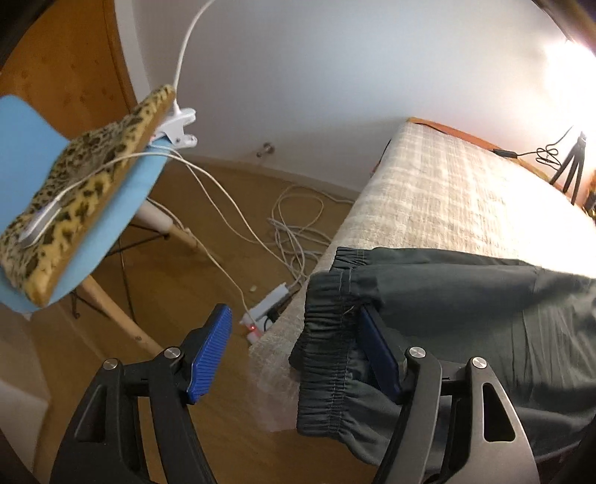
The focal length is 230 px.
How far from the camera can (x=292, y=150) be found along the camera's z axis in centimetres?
76.7

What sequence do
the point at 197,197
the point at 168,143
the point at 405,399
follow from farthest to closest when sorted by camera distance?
the point at 197,197
the point at 168,143
the point at 405,399

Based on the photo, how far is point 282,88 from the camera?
0.59 metres

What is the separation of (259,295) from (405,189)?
18.03 inches

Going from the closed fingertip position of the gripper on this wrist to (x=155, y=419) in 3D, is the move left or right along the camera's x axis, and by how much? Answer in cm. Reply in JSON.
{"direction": "left", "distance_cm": 3.7}

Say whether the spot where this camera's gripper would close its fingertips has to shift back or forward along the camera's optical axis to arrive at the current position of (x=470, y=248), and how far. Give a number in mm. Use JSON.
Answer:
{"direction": "forward", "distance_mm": 59}

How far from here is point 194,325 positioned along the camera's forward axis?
557 mm

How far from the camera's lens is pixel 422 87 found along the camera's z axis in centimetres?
40.2

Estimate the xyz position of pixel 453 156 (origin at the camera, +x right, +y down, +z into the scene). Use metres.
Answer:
(0.306, -0.175, 0.333)

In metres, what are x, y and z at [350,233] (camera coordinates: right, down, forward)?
(0.058, -0.014, 0.228)

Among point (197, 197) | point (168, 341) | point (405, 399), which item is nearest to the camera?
point (405, 399)

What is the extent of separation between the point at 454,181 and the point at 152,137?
1.583 feet

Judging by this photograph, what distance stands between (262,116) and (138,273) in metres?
0.71

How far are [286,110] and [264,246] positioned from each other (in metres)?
0.45

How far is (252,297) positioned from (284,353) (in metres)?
0.46

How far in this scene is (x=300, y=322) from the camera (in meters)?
0.17

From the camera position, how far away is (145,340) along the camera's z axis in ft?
1.11

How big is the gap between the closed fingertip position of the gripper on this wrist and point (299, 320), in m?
0.04

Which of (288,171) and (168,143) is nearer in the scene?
(168,143)

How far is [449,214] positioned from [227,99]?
32.67 inches

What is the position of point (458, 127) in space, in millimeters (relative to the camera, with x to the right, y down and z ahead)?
(429, -313, 417)

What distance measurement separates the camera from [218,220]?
79.0 cm

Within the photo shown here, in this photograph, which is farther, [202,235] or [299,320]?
[202,235]

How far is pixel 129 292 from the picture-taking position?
0.62 m

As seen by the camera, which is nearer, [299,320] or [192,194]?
[299,320]

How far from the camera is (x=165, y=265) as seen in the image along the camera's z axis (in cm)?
68.5

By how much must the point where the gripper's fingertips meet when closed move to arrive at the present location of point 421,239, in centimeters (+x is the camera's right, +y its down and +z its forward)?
(13.0, -4.4, 7.7)
